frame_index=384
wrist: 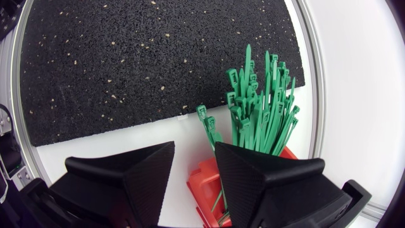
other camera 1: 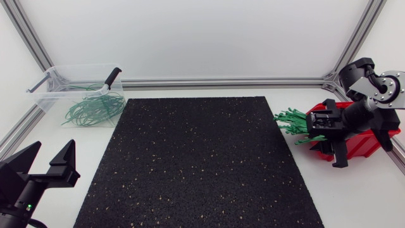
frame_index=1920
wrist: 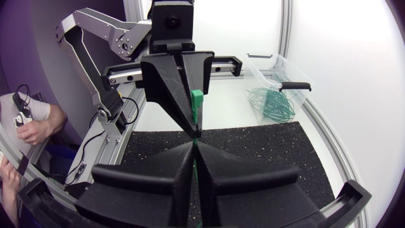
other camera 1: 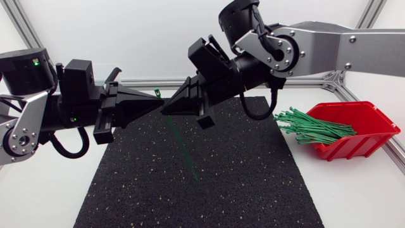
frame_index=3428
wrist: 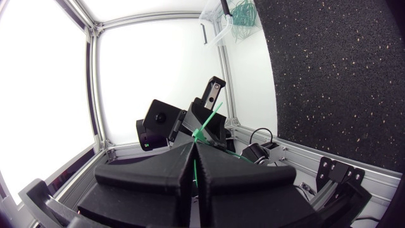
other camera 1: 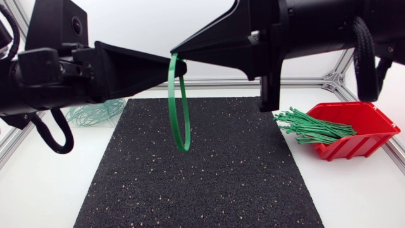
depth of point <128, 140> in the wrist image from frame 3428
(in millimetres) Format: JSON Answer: {"answer_mm": 720}
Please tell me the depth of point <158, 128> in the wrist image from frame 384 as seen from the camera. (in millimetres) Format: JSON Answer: {"answer_mm": 192}
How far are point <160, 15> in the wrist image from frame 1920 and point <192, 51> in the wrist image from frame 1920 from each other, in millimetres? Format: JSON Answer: {"answer_mm": 53}
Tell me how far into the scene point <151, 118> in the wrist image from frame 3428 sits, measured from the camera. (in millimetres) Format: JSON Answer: {"answer_mm": 200}
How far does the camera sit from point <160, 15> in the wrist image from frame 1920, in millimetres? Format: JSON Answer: {"answer_mm": 123}
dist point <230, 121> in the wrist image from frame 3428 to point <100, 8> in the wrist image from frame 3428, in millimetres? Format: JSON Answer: {"answer_mm": 971}
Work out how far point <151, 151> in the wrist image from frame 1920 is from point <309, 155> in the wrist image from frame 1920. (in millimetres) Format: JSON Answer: {"answer_mm": 475}
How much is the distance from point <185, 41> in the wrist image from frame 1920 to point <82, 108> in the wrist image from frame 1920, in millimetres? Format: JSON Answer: {"answer_mm": 1622}
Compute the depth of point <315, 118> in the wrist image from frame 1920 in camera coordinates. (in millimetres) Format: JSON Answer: {"answer_mm": 412}
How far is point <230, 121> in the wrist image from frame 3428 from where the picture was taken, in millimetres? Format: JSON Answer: {"answer_mm": 829}
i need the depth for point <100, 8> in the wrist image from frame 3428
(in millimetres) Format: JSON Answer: {"answer_mm": 475}
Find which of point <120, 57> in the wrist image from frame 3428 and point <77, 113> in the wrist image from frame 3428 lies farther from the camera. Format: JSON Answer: {"answer": "point <120, 57> in the wrist image from frame 3428"}
